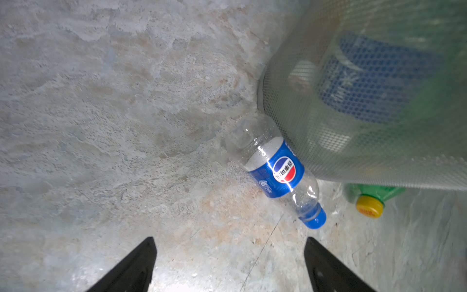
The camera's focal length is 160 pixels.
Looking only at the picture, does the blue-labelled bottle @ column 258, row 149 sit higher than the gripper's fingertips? Yes.
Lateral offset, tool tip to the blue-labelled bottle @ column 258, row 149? 3.2 cm right.
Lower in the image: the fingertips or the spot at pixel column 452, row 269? The spot at pixel column 452, row 269.
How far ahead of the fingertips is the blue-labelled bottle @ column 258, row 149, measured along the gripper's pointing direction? 9.1 cm.
